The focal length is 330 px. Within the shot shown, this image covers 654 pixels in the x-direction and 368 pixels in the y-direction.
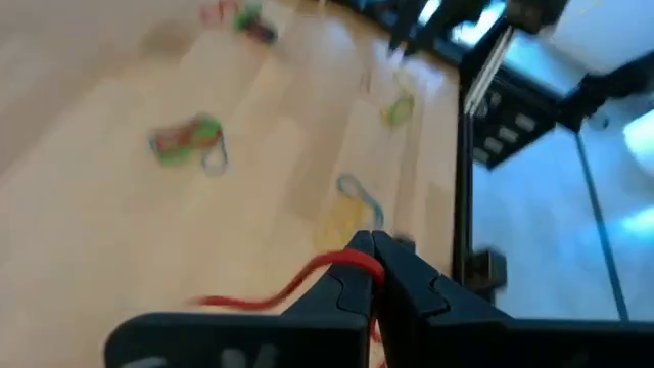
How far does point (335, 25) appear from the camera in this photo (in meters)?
0.581

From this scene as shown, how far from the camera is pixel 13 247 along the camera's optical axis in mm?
272

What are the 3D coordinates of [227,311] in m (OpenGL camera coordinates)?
(-0.096, -0.116, -0.308)

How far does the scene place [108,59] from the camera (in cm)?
38.6

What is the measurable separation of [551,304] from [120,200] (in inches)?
73.19

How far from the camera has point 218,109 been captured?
16.11 inches

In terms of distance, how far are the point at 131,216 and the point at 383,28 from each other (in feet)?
1.767

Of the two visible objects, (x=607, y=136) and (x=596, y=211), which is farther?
(x=607, y=136)

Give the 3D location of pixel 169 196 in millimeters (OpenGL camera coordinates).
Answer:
(-165, -10, -337)

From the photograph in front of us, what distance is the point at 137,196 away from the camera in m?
0.326

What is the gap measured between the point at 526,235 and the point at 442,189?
1543 millimetres

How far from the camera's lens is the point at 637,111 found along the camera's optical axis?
9.207 ft

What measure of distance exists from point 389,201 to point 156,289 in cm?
28.5

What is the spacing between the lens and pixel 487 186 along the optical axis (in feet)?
5.913

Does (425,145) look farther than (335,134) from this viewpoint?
Yes

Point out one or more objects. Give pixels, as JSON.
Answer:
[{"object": "red rubber band", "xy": [333, 260]}]

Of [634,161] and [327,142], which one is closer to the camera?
[327,142]

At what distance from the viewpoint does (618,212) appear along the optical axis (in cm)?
216.2
